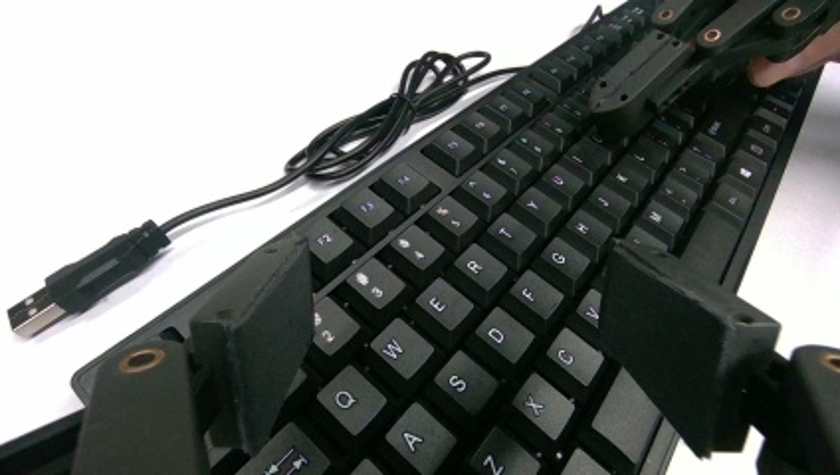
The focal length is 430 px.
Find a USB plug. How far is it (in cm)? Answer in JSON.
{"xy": [86, 280], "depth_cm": 12.8}
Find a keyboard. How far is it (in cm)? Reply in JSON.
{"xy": [458, 380], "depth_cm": 11.4}
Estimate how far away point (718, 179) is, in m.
0.188
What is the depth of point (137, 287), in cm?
13.8
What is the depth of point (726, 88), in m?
0.236
